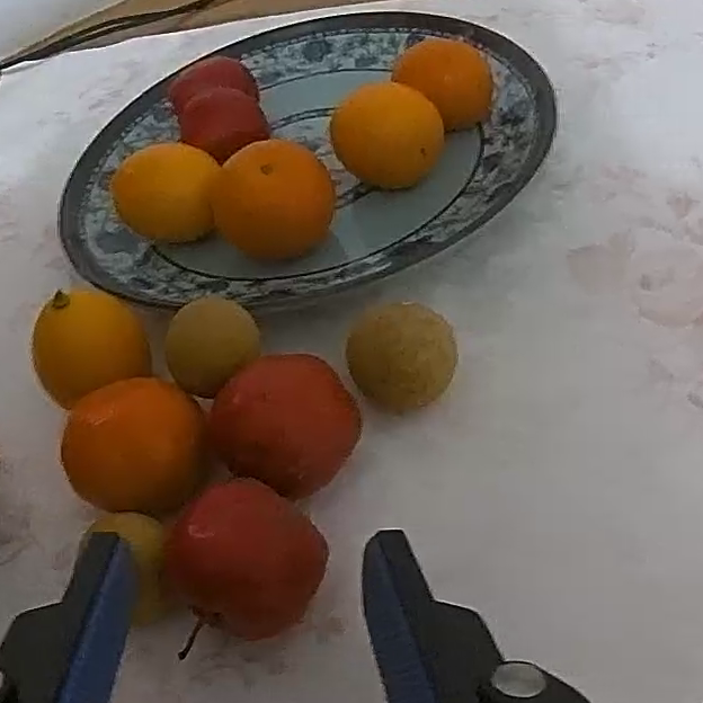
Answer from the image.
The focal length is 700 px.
Could you check which is nearer to the camera, the blue-patterned plate or the red apple at pixel (240,552)? the red apple
How wide is the red apple at pixel (240,552) where the fingers would close on it? Round it. approx. 0.03 m
